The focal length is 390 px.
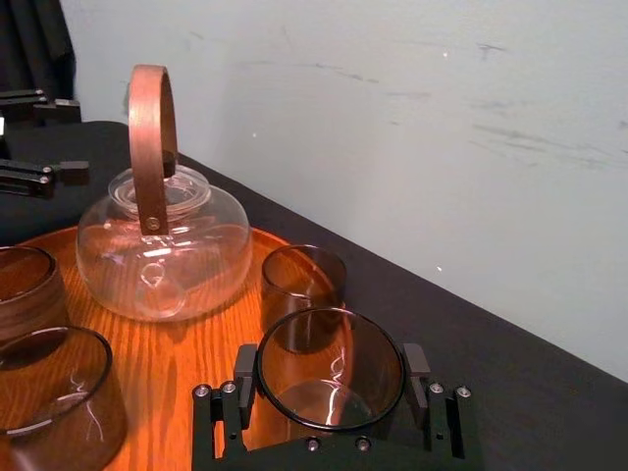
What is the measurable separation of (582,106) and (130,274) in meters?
0.355

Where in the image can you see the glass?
(324, 403)

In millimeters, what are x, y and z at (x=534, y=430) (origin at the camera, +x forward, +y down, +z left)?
(270, 133, -154)

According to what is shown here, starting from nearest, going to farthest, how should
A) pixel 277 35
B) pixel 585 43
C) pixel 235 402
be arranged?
pixel 235 402
pixel 585 43
pixel 277 35

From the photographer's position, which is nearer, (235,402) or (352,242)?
(235,402)

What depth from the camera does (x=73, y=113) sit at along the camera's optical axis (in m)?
0.340

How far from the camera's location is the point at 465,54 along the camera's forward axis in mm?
322

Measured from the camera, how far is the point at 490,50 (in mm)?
310

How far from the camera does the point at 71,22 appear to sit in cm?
78.9

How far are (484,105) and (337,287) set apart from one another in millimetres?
199

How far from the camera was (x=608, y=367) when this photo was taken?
0.327 meters

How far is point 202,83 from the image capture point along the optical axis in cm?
57.0

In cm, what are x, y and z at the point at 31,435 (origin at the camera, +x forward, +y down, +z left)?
(17.3, 8.7, 12.8)

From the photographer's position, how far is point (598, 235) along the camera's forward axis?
0.995 feet

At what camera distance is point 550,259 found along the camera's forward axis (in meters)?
0.331

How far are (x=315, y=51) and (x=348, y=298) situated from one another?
269mm

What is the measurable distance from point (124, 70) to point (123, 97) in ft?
0.180

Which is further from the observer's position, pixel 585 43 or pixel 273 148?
pixel 273 148
